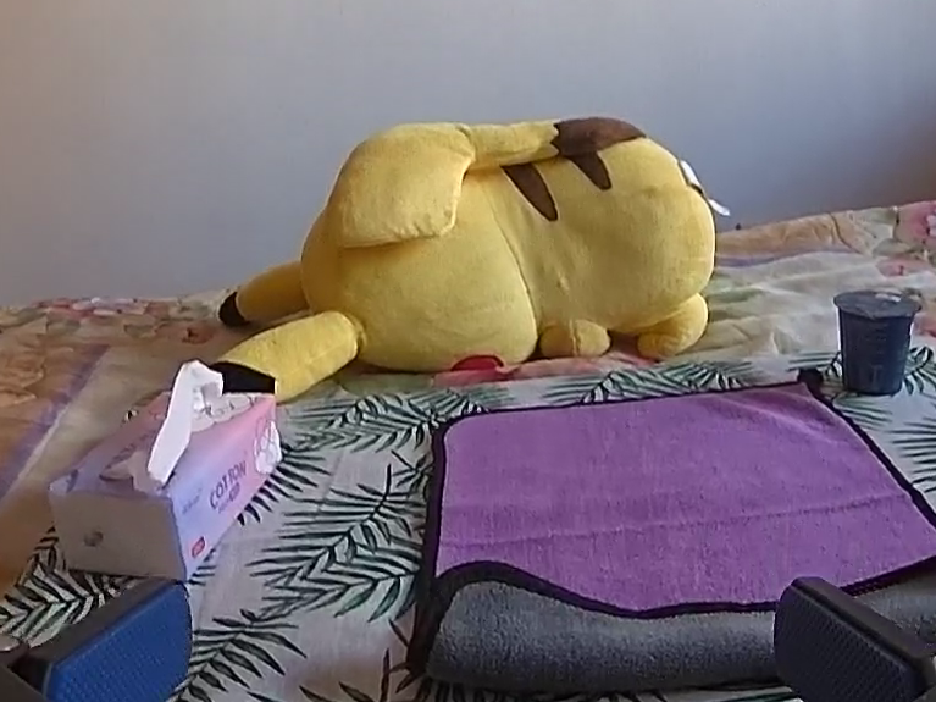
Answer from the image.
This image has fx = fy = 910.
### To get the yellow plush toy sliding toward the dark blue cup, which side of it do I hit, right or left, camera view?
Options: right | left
left

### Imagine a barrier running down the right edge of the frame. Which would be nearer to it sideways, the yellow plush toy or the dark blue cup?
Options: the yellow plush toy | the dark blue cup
the dark blue cup

